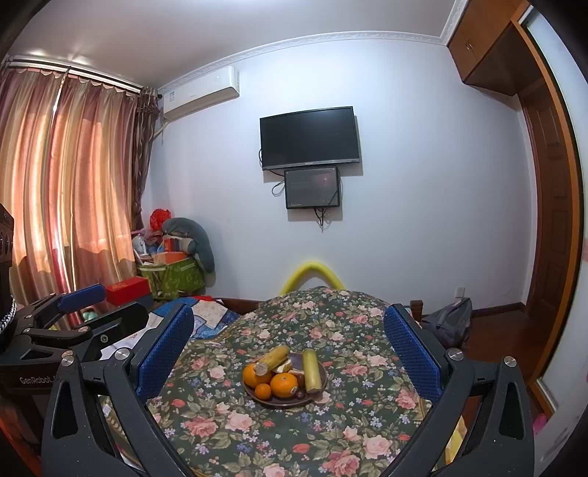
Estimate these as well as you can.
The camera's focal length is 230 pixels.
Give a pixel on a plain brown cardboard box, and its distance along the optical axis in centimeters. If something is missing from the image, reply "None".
None
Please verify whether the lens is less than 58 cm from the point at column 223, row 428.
yes
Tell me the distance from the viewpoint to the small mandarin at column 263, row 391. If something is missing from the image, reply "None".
~39.5 cm
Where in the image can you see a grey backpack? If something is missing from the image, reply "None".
column 447, row 323
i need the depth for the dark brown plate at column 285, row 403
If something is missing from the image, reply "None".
~38.6 cm
